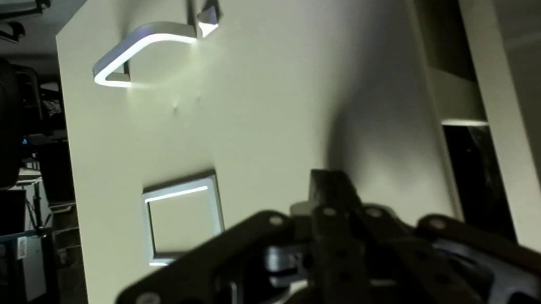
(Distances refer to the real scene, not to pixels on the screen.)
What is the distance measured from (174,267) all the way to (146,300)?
1.3 cm

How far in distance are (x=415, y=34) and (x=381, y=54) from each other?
0.019 meters

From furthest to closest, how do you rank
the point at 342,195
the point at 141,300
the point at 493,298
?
the point at 342,195 > the point at 493,298 > the point at 141,300

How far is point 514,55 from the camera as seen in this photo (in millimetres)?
203

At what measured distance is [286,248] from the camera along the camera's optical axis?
0.119m

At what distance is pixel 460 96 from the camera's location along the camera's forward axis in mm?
199

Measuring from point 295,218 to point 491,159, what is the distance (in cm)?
12.6

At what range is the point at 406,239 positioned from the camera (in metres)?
0.106

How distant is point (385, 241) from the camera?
0.354 ft

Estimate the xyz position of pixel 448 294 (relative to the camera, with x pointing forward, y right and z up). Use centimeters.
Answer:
(8.4, 3.8, -3.1)

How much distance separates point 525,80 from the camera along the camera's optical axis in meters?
0.208

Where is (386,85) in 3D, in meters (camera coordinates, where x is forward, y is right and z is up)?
(0.199, 0.059, 0.034)

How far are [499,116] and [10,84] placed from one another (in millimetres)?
1817

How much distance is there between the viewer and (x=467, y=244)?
112mm

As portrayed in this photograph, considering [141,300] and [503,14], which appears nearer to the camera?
[141,300]

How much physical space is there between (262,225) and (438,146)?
0.348ft

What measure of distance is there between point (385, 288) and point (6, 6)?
2.108m

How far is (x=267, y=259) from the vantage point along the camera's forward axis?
0.386ft

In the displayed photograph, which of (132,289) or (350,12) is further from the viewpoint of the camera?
(350,12)

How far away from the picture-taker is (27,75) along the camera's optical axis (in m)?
1.746

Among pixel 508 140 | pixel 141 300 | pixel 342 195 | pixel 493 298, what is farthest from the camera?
pixel 508 140

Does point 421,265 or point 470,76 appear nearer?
point 421,265

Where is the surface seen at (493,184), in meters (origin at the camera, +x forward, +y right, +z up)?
(0.200, 0.112, -0.017)
